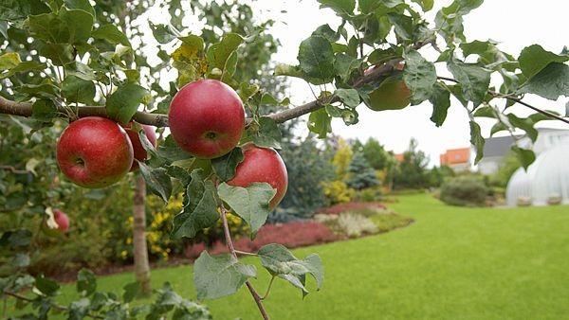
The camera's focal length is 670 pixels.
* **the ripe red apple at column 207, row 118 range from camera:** 67 centimeters.
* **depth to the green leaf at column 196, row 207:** 63 centimeters.
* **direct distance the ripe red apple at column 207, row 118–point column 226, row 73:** 6 centimeters.
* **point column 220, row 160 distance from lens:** 71 centimeters.
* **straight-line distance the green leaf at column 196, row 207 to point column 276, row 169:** 14 centimeters.
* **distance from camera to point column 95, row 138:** 71 centimeters.
